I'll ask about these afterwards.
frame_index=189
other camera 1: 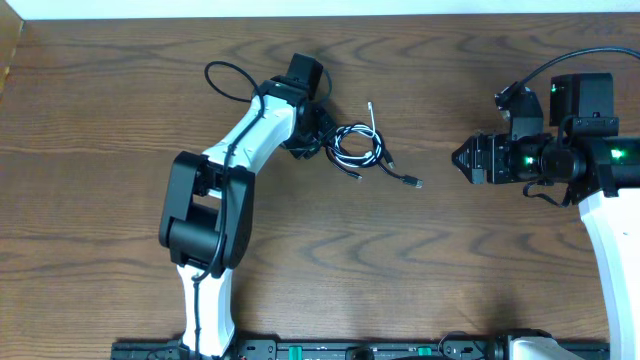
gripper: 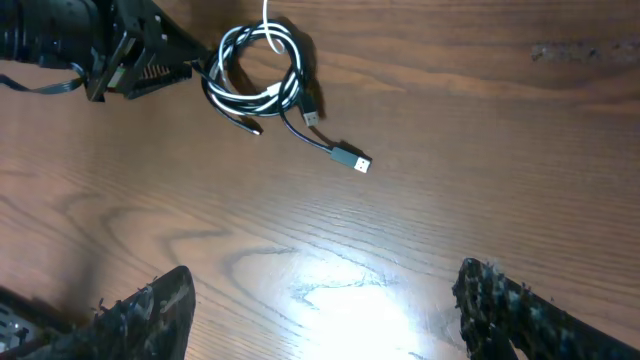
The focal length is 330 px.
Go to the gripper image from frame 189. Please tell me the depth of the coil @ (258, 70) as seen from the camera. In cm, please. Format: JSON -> {"estimate_cm": 36.5}
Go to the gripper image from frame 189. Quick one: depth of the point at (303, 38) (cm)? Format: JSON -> {"estimate_cm": 34.6}
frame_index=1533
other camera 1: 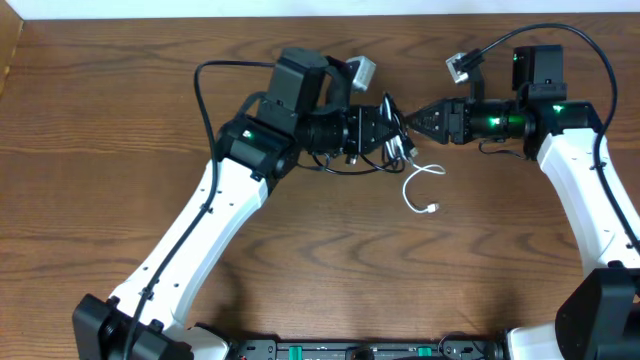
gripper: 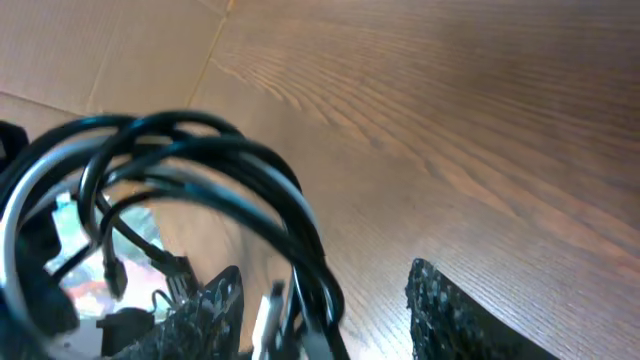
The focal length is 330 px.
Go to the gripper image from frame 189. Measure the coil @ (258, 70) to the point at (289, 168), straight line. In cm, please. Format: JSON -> {"estimate_cm": 11.7}
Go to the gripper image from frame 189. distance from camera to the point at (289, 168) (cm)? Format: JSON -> {"estimate_cm": 35.2}
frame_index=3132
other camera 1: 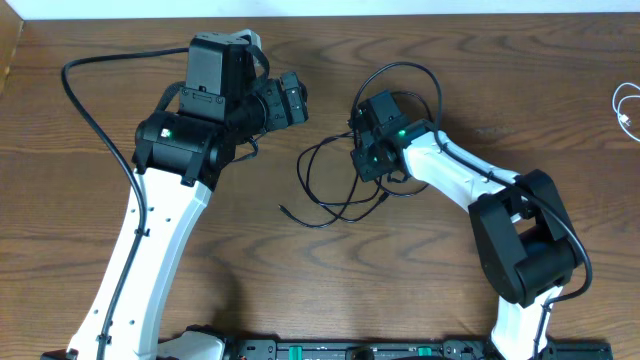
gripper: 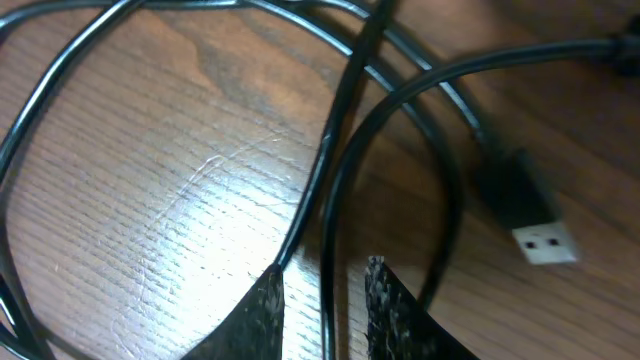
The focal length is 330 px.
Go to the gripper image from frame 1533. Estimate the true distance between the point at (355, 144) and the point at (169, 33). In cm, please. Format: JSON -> {"estimate_cm": 66.7}
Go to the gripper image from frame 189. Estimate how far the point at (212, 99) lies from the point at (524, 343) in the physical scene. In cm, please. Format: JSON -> {"estimate_cm": 34.9}
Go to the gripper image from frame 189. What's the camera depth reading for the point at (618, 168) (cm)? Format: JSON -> {"estimate_cm": 25.4}
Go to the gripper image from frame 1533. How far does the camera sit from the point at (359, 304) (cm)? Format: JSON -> {"estimate_cm": 34.7}
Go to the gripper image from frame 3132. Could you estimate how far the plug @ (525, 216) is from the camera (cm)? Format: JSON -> {"estimate_cm": 9.7}
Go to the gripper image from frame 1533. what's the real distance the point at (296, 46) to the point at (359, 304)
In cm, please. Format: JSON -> {"estimate_cm": 43.5}
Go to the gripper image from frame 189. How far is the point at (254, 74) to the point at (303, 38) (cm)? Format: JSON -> {"estimate_cm": 6.8}
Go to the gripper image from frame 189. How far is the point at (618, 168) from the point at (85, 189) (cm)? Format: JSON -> {"estimate_cm": 61.1}
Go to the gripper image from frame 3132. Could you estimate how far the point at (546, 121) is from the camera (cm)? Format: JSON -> {"estimate_cm": 9.6}
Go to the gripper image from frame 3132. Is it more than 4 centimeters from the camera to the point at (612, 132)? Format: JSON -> {"estimate": true}
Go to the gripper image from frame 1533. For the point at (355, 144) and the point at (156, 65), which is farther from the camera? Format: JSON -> {"estimate": "point at (156, 65)"}
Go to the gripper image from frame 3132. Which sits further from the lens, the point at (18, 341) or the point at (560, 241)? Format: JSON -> {"estimate": "point at (18, 341)"}
